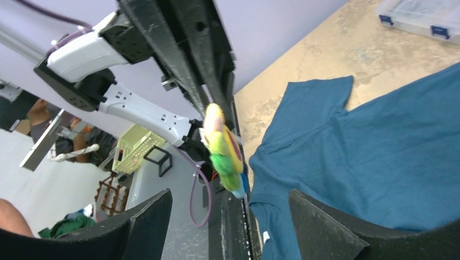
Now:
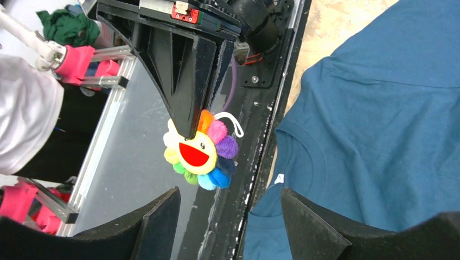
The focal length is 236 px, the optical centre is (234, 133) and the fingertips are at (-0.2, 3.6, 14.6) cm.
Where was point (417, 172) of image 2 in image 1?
[338, 171]
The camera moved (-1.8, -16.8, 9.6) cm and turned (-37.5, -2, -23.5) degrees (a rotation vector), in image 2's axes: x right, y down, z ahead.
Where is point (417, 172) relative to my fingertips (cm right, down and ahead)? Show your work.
Match in image 1: (338, 171)
Lens distortion: small
Corrected for the turn = (338, 171) rotated by (37.5, 2, 23.5) degrees = (362, 57)
Parallax in y = 57 − 172 = -115 px
Pixels from centre = 57 − 133 = -76 px
Depth = (focal length × move down − pixels from centre × move ahead) ÷ parallax = (236 × (-16.8) − (-76) × 9.6) ÷ (-115) = (-3964.8 − (-729.6)) ÷ (-115) = -3235.2 ÷ (-115) = 28.1 cm
Right of the camera ≈ 22.1 cm
Down from the camera ≈ 4.8 cm
Offset = (right, down, depth) − fingertips = (22.1, 4.8, 28.1) − (-0.2, 3.6, 14.6) = (22.3, 1.2, 13.5) cm
Between the fingers? no
